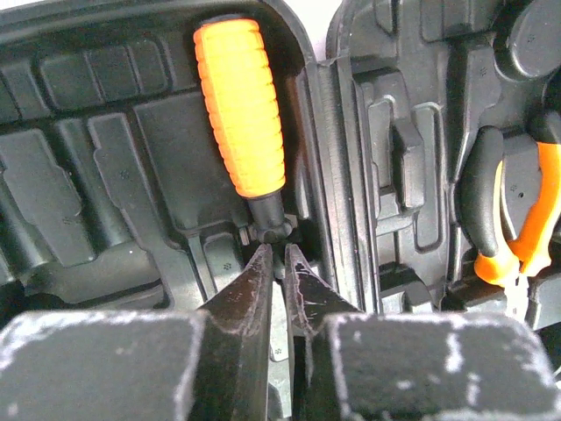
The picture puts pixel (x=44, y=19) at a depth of 4.0 in.
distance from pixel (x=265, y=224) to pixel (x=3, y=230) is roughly 3.9 in
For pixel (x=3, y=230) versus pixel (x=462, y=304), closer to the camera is pixel (x=3, y=230).
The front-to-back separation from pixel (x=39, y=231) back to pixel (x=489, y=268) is 2.3 in.
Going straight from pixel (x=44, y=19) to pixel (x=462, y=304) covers 9.1 in.
